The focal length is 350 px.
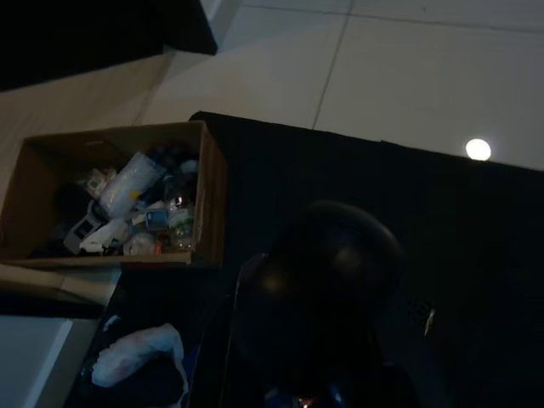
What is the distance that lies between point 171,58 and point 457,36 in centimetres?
70.6

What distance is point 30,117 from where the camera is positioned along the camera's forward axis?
931mm

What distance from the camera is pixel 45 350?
1.966 ft

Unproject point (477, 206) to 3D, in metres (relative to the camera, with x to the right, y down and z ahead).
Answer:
(0.379, 0.009, 0.620)

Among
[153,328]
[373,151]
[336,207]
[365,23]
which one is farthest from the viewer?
[365,23]

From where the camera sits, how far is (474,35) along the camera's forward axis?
2.501 ft

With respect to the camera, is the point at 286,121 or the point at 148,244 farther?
the point at 286,121

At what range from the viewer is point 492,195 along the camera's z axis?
62.1 cm

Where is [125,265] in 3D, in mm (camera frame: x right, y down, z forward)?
(-265, 118, 630)

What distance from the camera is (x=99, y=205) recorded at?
673 mm

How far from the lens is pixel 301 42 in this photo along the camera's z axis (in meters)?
0.848

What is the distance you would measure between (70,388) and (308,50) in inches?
34.88

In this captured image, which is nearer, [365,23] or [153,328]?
[153,328]

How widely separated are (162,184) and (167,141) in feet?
0.280

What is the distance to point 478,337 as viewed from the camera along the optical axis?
55.3 cm

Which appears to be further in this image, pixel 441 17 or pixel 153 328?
pixel 441 17

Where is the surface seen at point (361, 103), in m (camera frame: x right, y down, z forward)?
(0.204, -0.217, 0.756)

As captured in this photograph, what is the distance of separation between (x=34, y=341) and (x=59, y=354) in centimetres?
6.3

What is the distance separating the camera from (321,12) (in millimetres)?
864

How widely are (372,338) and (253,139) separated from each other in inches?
28.58

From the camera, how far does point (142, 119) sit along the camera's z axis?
85.8 cm

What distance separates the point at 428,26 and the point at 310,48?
10.90 inches

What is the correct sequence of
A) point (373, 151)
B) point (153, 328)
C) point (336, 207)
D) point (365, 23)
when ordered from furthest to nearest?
point (365, 23) > point (373, 151) > point (153, 328) > point (336, 207)
